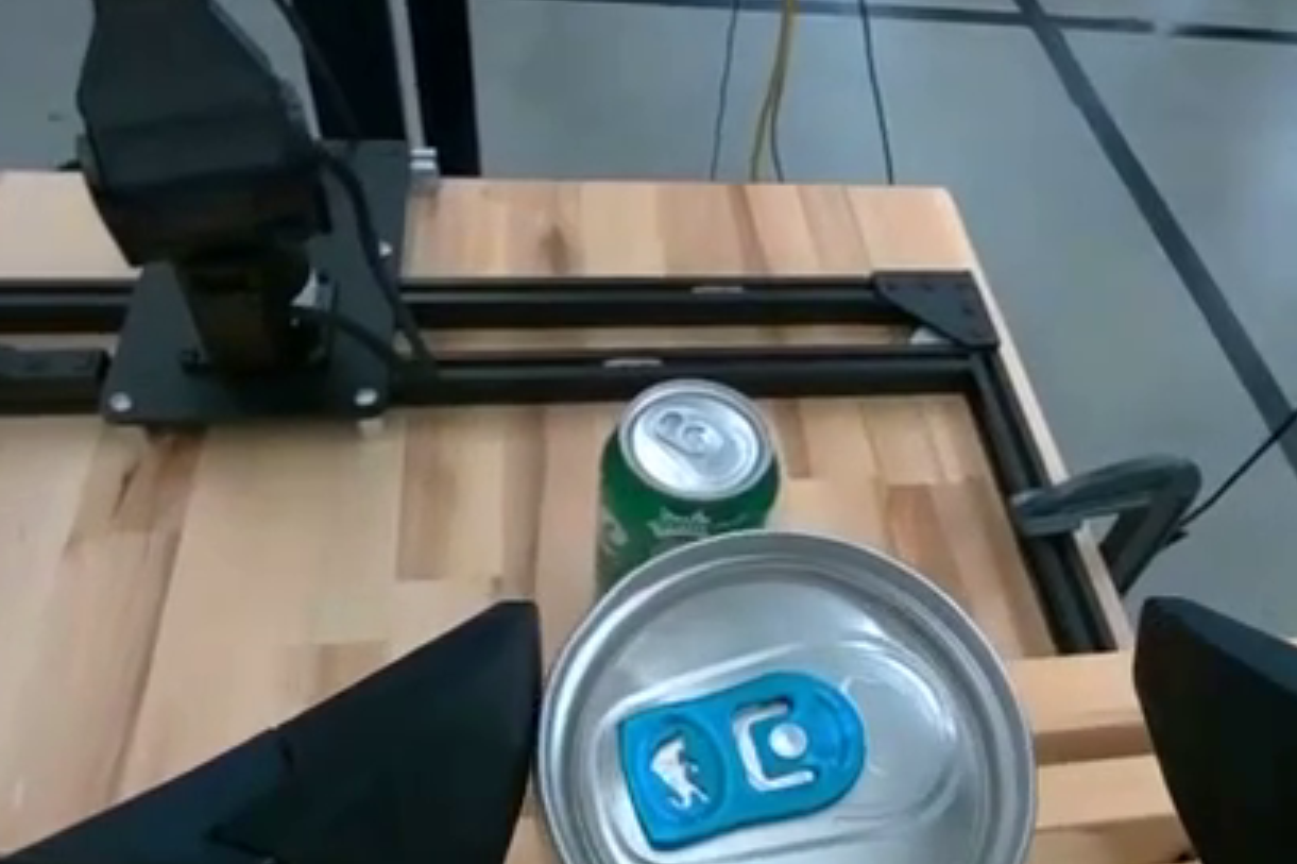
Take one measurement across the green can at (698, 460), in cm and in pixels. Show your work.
Actual span ≈ 6.4 cm
Edge pixels: (600, 500), (766, 433)
Span in pixels = √((766 − 600)² + (500 − 433)²) = 179 px
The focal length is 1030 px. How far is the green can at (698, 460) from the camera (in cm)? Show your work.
Distance = focal length × actual span ÷ span in pixels = 1030 × 6.4 ÷ 179 = 36.8 cm
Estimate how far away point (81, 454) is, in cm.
47.2
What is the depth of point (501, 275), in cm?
58.2
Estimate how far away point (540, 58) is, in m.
2.21
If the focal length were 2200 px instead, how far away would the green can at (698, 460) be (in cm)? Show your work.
Distance = focal length × actual span ÷ span in pixels = 2200 × 6.4 ÷ 179 = 78.7 cm
